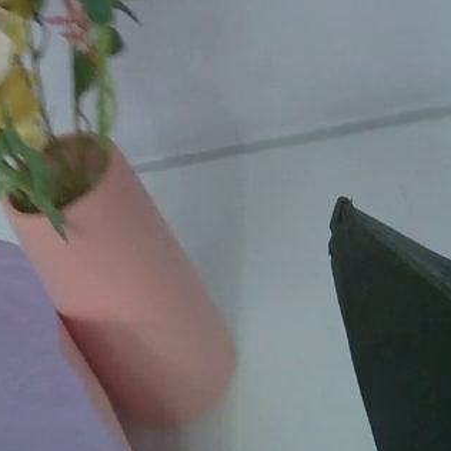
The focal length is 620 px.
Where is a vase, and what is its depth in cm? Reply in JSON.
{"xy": [144, 324], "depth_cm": 45.0}
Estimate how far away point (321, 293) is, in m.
0.598
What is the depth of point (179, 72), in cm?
73.9
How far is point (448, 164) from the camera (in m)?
0.668
